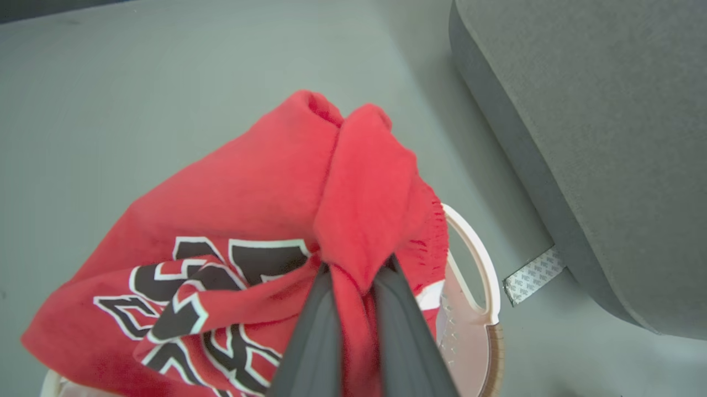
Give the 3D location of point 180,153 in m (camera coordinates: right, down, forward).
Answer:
(-0.233, -0.076, 0.354)

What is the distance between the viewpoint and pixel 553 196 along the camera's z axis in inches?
13.67

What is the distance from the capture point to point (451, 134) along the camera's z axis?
1.528 feet

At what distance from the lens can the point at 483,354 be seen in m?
0.21

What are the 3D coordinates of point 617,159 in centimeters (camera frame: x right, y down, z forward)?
(26.5, -5.1, 26.1)

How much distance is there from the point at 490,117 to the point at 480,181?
10.5 cm

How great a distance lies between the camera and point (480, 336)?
0.714 feet

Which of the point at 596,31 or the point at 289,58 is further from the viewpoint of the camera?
the point at 289,58

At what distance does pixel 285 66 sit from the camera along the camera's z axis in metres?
0.43

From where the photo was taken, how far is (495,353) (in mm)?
205

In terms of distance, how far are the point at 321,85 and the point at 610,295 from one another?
499 millimetres

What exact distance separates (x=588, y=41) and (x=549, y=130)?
3.72 inches

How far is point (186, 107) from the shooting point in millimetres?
373

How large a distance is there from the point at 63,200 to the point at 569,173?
0.60 meters

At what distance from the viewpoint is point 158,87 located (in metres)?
0.37

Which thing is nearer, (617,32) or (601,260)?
(617,32)

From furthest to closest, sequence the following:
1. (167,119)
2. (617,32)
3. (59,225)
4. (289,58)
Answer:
(289,58)
(167,119)
(59,225)
(617,32)
